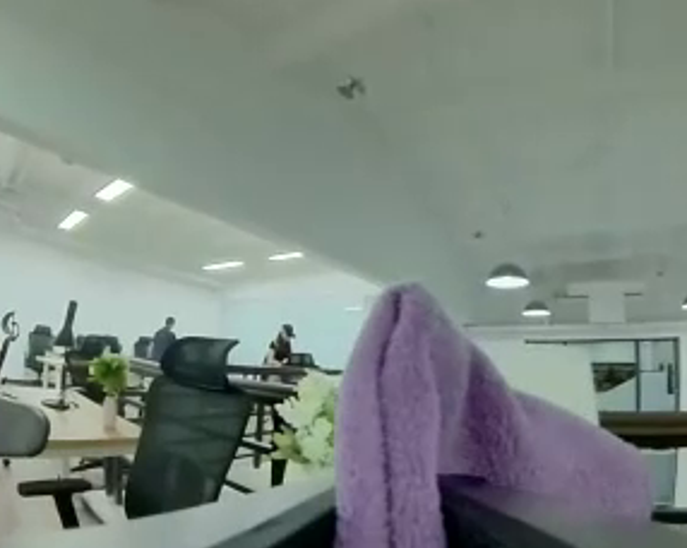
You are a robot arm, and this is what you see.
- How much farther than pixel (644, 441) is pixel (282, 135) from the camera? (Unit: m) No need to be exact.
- about 2.5 metres
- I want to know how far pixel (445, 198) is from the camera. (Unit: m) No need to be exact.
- about 4.4 metres
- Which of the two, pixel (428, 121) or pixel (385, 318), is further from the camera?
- pixel (428, 121)
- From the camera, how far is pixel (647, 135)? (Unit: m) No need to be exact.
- about 2.7 metres
